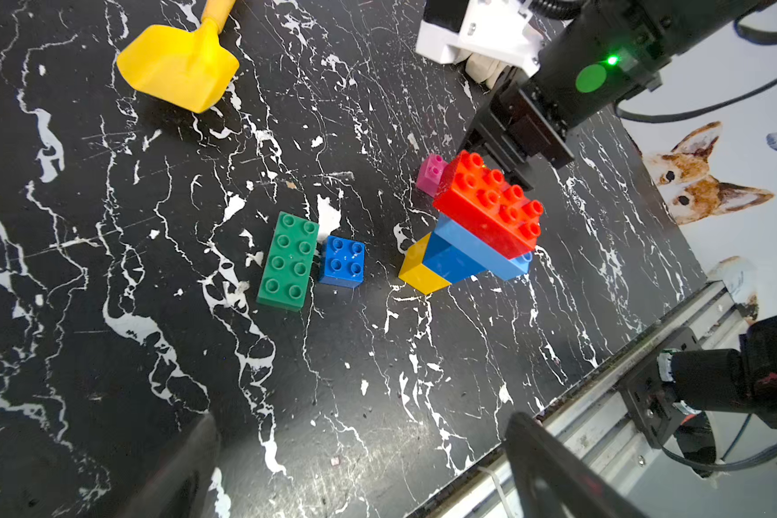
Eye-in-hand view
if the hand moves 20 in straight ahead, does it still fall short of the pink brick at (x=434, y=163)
No
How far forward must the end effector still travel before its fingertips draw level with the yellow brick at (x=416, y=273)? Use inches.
The approach-axis offset between the TCP and the yellow brick at (x=416, y=273) is 6.1 in.
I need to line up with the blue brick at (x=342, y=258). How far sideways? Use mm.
The left-right offset of the blue brick at (x=342, y=258) with respect to the end effector is 17 mm to the left.
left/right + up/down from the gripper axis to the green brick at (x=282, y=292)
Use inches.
In the tool frame, pointing the fingers straight at the green brick at (x=282, y=292) calls for a shift of 2.2 in to the left and 0.9 in down.
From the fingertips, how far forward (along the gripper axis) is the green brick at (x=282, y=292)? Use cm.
Ignoring sideways offset, the green brick at (x=282, y=292) is ahead of the fingertips along the tool axis by 11.3 cm.
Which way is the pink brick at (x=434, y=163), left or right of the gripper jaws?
Relative to my fingers, the pink brick at (x=434, y=163) is on my right.
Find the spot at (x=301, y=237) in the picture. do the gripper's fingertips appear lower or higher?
In the picture, the gripper's fingertips appear lower than the spot at (x=301, y=237).
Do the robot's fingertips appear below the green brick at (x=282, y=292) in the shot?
Yes.
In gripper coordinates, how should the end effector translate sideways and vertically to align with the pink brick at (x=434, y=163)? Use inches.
The alignment correction needed for the pink brick at (x=434, y=163) in gripper coordinates is 2.8 in to the right and 1.4 in up.
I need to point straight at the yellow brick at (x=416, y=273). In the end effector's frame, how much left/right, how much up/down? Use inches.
The alignment correction needed for the yellow brick at (x=416, y=273) in the gripper frame is 1.7 in to the right and 1.3 in down.
